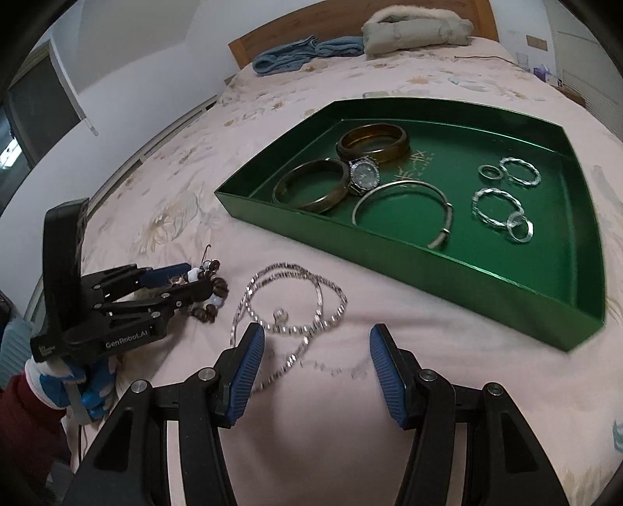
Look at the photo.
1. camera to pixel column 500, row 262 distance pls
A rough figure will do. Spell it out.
four inches
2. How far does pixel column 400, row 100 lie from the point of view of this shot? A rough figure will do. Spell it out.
nine inches
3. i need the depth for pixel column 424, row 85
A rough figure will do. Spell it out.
thirteen inches
